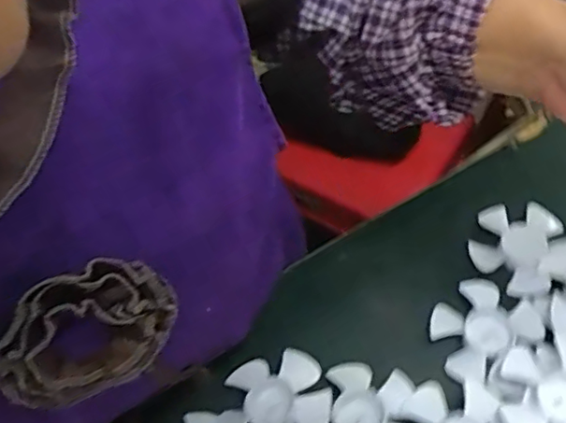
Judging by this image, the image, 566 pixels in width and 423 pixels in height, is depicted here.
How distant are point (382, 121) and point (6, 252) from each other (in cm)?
27.0

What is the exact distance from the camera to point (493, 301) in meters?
0.396

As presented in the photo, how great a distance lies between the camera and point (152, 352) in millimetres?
272

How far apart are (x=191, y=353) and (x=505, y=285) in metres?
0.222

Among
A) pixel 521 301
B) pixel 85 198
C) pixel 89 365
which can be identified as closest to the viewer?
pixel 85 198

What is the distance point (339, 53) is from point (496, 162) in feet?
0.567

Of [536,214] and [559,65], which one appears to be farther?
[536,214]

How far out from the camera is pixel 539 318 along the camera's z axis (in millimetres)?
385

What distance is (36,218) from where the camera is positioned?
0.223m

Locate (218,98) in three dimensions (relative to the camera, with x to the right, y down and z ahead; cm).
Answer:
(-2.6, -4.6, 23.9)

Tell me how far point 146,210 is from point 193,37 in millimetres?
74

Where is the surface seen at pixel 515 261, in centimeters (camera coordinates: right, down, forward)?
(16.3, 3.5, 40.9)

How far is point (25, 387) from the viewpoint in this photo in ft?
0.792

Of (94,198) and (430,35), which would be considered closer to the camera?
(94,198)

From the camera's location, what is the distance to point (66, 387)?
0.834 feet

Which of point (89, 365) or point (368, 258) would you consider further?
point (368, 258)

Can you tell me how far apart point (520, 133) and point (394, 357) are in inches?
9.09

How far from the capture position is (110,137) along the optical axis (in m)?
0.225

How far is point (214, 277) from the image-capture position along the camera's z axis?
0.288m

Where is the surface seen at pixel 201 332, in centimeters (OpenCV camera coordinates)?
(-4.3, 6.4, 31.1)

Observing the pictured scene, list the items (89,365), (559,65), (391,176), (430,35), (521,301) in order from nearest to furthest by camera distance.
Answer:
(89,365) < (559,65) < (430,35) < (521,301) < (391,176)

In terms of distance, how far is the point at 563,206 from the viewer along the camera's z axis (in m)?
0.432

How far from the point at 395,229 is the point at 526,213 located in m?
0.096
